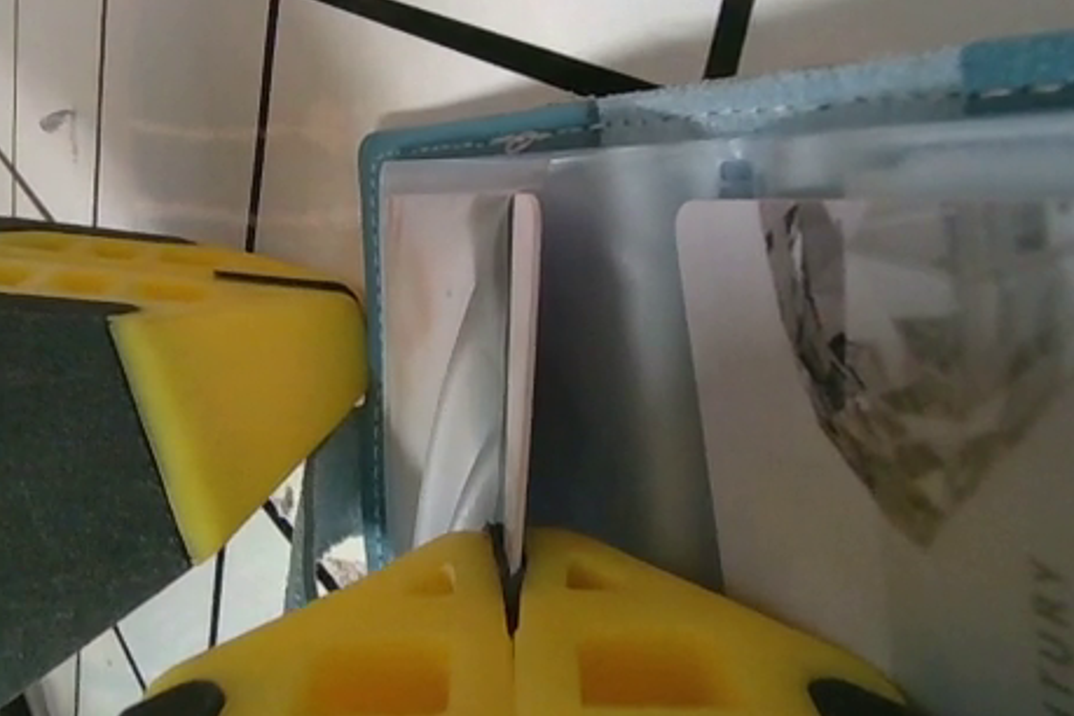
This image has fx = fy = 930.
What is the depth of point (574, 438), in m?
0.096
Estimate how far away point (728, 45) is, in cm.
9.1
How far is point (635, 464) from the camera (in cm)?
8.8
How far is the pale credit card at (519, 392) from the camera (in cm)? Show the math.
Actual size ≈ 3.3 cm
Edge pixels: (512, 574), (527, 195)
Apparent size = √((527 − 512)² + (574 − 195)²) = 379 px
Depth = focal length × actual size ÷ apparent size = 930 × 3.3 ÷ 379 = 8.1 cm
